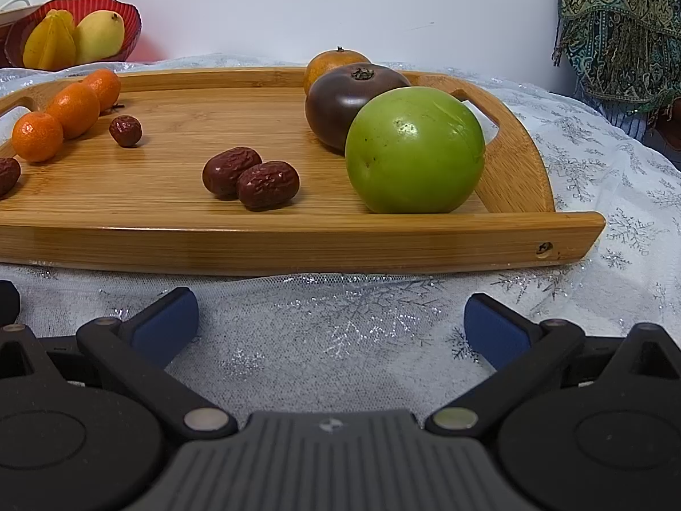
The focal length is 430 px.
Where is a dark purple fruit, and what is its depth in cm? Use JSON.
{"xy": [342, 91], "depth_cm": 23.5}
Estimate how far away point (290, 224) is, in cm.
15.5
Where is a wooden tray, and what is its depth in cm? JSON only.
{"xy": [46, 215], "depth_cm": 14.8}
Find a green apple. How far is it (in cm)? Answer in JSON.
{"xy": [415, 142], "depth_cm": 15.8}
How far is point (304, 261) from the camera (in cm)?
16.0
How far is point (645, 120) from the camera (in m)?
0.557
